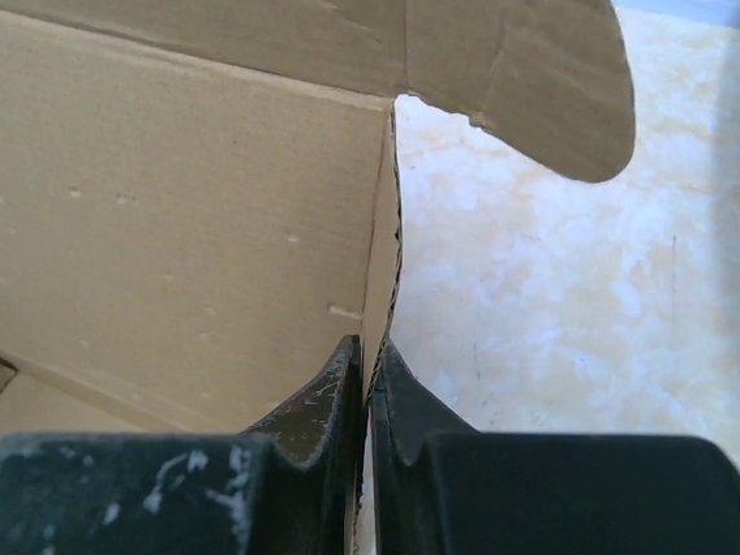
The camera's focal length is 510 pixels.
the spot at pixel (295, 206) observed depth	15 cm.
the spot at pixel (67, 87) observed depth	16 cm.
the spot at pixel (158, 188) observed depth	17 cm.
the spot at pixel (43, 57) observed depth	15 cm.
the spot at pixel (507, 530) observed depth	3 cm.
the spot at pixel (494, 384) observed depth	31 cm.
